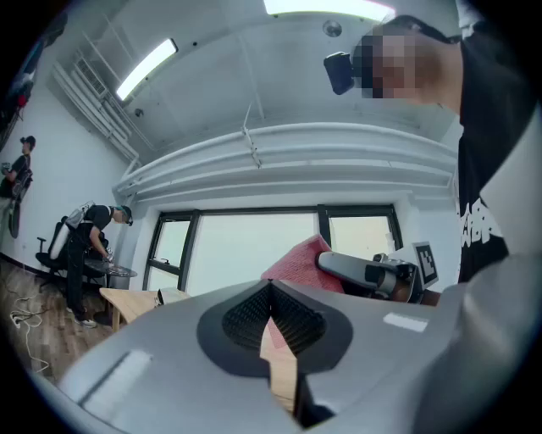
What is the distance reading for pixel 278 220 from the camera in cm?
144.9

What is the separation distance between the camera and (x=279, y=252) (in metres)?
1.308

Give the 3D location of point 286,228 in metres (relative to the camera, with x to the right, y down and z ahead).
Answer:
(0.184, 0.129, 1.392)

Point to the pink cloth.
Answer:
(297,258)

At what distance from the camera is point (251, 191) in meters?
1.263

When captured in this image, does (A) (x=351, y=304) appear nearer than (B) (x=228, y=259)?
Yes

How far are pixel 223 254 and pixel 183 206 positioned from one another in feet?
2.957

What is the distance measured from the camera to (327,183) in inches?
43.81

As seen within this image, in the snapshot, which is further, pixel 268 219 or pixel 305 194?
pixel 268 219

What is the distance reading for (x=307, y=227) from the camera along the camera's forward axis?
1343 mm

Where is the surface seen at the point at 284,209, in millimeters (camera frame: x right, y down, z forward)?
(167, -77, 1412)

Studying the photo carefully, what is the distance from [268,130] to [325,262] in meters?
0.977

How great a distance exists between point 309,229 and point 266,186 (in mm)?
635

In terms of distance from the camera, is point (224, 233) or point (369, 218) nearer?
point (369, 218)

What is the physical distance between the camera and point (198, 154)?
1.016 m

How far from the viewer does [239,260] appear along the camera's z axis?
1364 mm

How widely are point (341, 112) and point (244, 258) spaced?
2366 mm

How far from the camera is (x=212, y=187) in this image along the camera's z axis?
1.410m
